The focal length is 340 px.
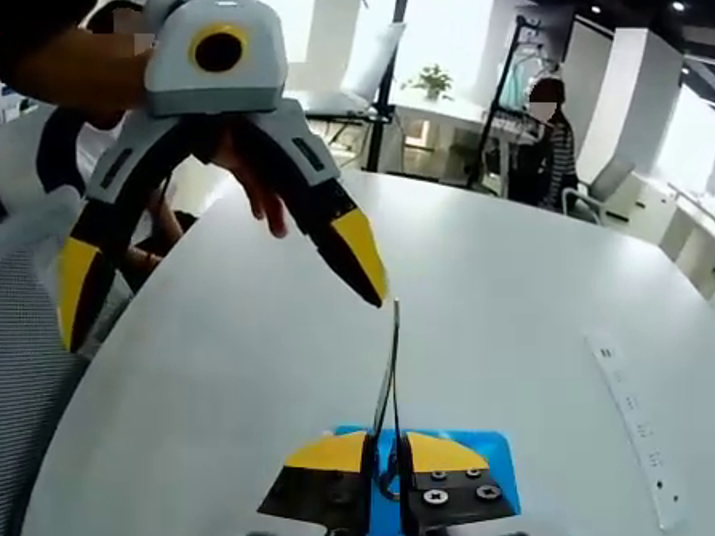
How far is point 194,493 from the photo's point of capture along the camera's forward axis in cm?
18.4

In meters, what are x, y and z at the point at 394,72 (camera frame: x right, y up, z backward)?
(0.093, 0.560, -0.851)

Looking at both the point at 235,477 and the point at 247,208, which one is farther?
the point at 247,208

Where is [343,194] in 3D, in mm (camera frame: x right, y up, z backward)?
(-8, 39, -176)

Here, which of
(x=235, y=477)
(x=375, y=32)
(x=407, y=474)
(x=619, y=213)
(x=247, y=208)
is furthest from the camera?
(x=619, y=213)

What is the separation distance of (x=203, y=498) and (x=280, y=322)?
19.4 centimetres

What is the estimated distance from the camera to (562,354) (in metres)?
0.346

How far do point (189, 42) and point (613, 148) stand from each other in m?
4.379

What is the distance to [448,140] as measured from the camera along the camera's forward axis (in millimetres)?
2772

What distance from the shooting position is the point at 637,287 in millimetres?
513

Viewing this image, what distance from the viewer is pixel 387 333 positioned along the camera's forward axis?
1.140 ft

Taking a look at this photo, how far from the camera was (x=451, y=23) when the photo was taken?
9.716 ft

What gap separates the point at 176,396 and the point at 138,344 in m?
0.080

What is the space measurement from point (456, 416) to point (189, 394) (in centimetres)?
23.7

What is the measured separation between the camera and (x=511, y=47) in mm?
1430

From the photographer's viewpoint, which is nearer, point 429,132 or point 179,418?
point 179,418

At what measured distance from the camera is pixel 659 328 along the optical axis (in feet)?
1.335

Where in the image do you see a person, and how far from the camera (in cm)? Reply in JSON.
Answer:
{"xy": [551, 132], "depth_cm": 181.1}
